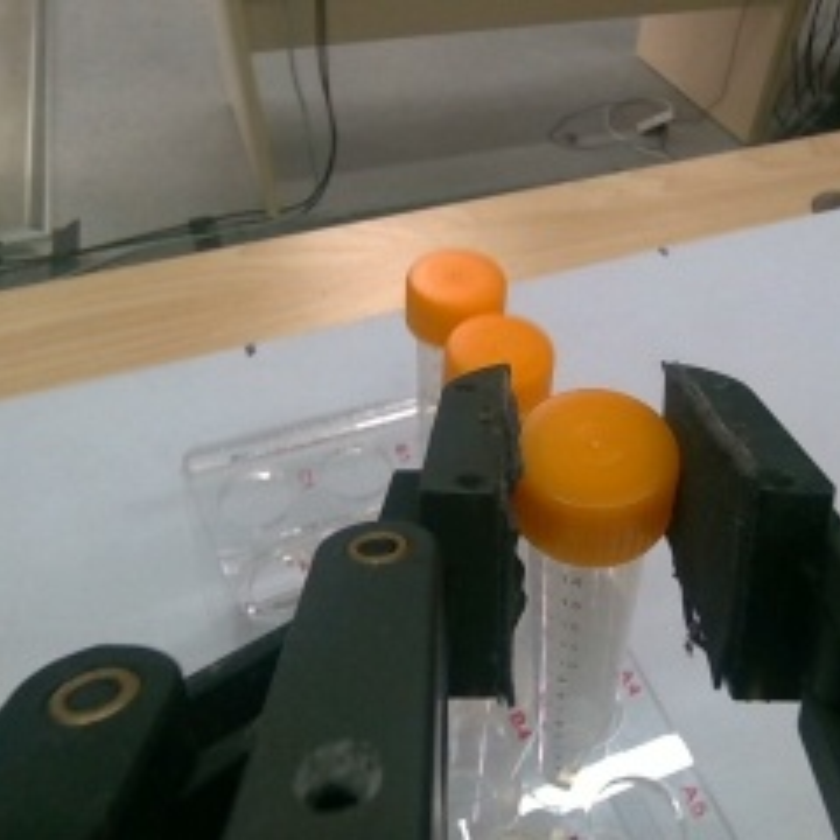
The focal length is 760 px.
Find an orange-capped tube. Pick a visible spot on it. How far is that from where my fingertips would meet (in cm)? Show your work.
Where the fingertips would meet: at (574, 470), depth ≈ 11.4 cm
Orange-capped tube: at (498, 341), depth ≈ 13.3 cm
Ahead = object depth − fingertip depth = 13.3 − 11.4 = 1.9 cm
Right of the fingertips ≈ -1.2 cm
Down from the fingertips ≈ -2.1 cm
Straight-line distance = √(ahead² + right² + down²) = √(1.9² + (-1.2)² + (-2.1)²) = 3.1 cm
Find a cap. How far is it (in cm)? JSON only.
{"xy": [600, 460], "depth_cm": 9.9}
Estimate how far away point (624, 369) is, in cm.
31.7
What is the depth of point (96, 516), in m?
0.26
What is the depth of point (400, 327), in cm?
32.6
